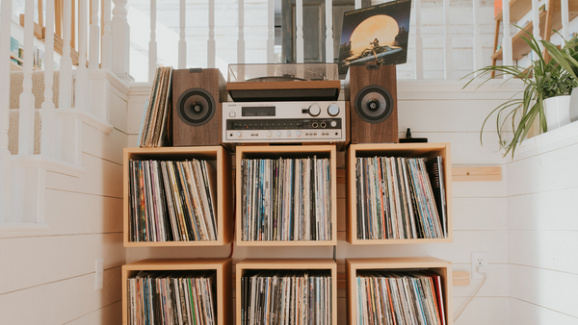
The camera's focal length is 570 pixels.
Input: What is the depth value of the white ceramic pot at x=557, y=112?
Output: roughly 6.8 feet
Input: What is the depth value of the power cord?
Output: roughly 7.7 feet
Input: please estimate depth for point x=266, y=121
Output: roughly 6.9 feet
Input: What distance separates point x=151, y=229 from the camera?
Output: roughly 6.9 feet
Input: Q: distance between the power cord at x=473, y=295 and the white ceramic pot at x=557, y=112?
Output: roughly 2.7 feet
